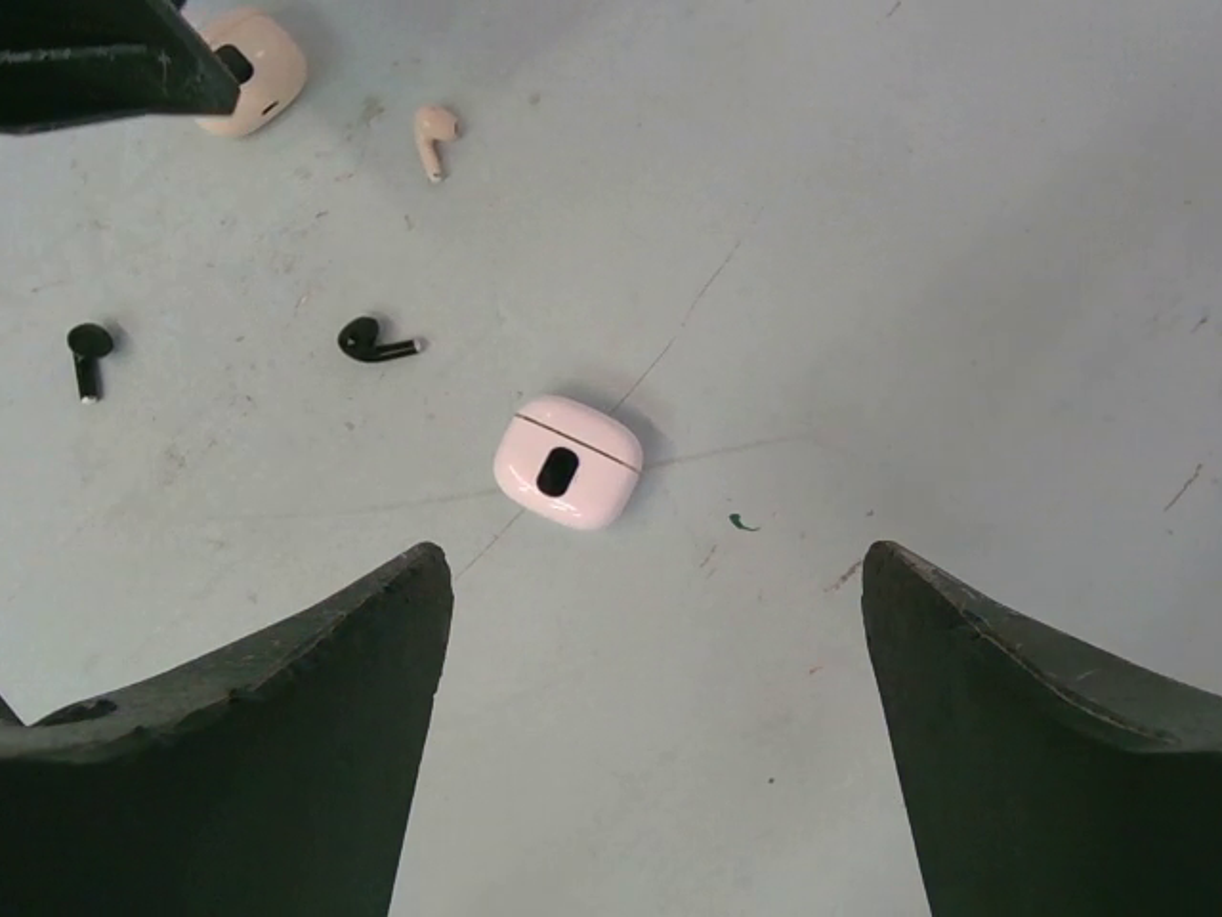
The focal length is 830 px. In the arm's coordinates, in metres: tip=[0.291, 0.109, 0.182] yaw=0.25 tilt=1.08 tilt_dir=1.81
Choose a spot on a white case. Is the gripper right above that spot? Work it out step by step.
White case: pixel (568, 461)
Spot straight below the gripper: (654, 593)
Error right in the picture ≈ -0.031 m
Error up in the picture ≈ 0.047 m
Picture right, in the arm's axes = (cos(yaw), sin(yaw)) = (cos(0.25), sin(0.25)) = (0.969, 0.247)
Picture up, in the arm's axes = (-sin(yaw), cos(yaw)) = (-0.247, 0.969)
Move = error right × picture right + error up × picture up = -0.031 × (0.969, 0.247) + 0.047 × (-0.247, 0.969) = (-0.042, 0.038) m
Goal = tip + move = (0.291, 0.109) + (-0.042, 0.038) = (0.249, 0.147) m
Length of the move = √((-0.042)² + 0.038²) = 0.057 m
Lined up (within 0.02 m)? 0.057 ≥ 0.02, so no
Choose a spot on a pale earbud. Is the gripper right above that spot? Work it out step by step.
Pale earbud: pixel (436, 138)
Spot straight below the gripper: (654, 593)
Error right in the picture ≈ -0.091 m
Error up in the picture ≈ 0.190 m
Picture right, in the arm's axes = (cos(yaw), sin(yaw)) = (cos(0.25), sin(0.25)) = (0.969, 0.247)
Picture up, in the arm's axes = (-sin(yaw), cos(yaw)) = (-0.247, 0.969)
Move = error right × picture right + error up × picture up = -0.091 × (0.969, 0.247) + 0.190 × (-0.247, 0.969) = (-0.135, 0.162) m
Goal = tip + move = (0.291, 0.109) + (-0.135, 0.162) = (0.156, 0.271) m
Length of the move = √((-0.135)² + 0.162²) = 0.211 m
Lined up (within 0.02 m)? 0.211 ≥ 0.02, so no
